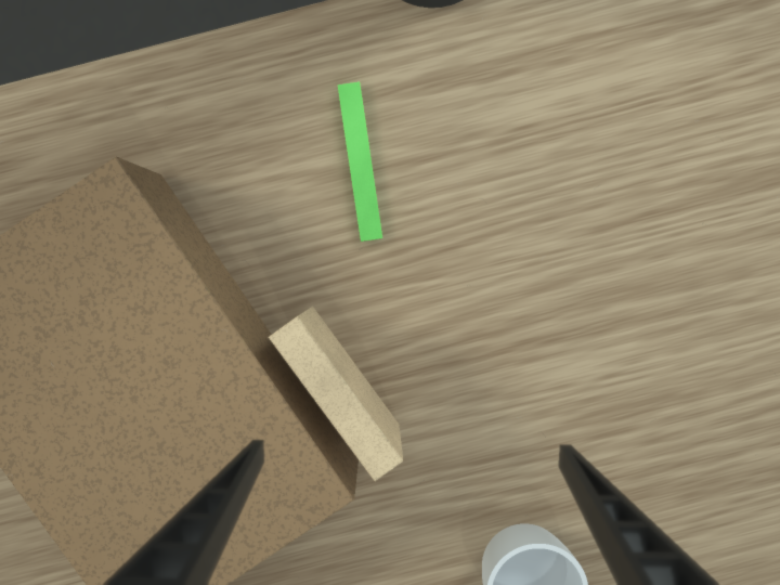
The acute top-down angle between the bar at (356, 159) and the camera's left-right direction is 82°.
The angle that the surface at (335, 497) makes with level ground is 0°.
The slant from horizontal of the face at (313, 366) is 0°.
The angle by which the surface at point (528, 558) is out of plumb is 90°.
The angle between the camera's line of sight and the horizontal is 87°.
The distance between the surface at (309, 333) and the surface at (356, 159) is 13.1 cm.
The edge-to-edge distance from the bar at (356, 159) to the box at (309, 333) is 5.5 cm.
